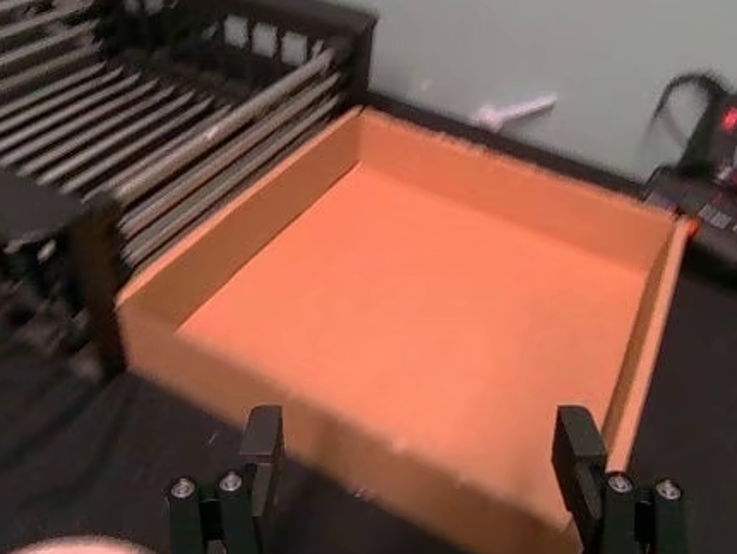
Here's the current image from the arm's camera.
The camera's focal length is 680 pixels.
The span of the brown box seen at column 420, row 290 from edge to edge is 20.1 centimeters.
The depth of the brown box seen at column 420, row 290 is 34.7 centimeters.
